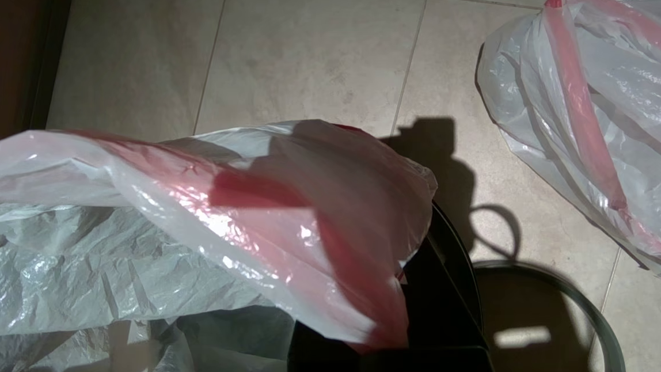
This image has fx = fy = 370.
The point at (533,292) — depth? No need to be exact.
The depth is 0.46 m.
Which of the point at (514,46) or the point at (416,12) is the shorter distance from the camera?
The point at (514,46) is in front.
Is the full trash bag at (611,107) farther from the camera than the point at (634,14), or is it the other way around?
The full trash bag at (611,107) is further.
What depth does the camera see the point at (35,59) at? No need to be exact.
The depth is 0.60 m.
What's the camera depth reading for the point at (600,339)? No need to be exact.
Around 0.44 m.
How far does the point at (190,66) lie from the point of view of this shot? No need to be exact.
That's 0.57 m.
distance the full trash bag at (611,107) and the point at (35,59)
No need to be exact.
I'd say 0.81 m.
